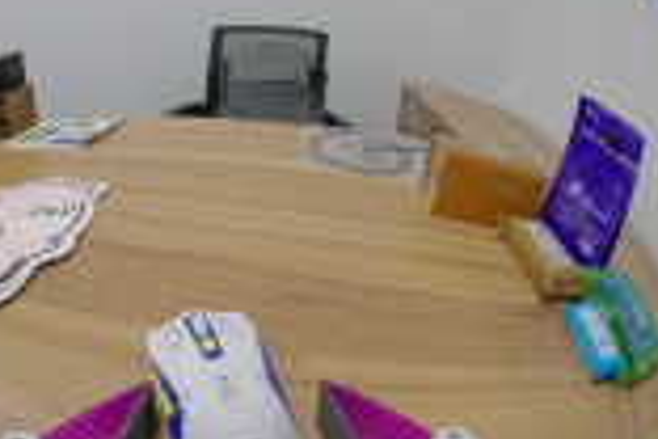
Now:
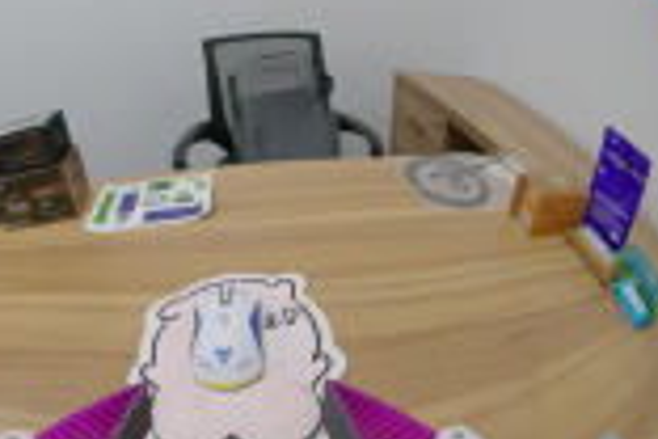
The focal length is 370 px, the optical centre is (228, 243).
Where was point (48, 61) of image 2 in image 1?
[86, 31]
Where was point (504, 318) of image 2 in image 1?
[303, 273]
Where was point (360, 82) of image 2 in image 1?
[379, 96]
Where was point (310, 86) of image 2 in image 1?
[301, 79]
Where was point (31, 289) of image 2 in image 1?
out of view
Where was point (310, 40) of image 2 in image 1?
[317, 39]
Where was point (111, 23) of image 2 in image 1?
[146, 4]
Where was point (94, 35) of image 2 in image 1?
[129, 14]
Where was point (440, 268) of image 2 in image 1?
[260, 208]
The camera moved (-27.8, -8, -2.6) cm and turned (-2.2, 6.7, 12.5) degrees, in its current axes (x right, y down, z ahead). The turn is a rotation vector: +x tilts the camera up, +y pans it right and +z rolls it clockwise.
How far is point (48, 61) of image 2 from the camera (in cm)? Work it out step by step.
Match in image 1: (86, 31)
Lens distortion: too large to triangulate
Depth by eye ≈ 145.9 cm
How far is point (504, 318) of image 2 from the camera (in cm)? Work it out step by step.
Match in image 1: (303, 273)
Lens distortion: too large to triangulate
Depth by eye ≈ 31.8 cm
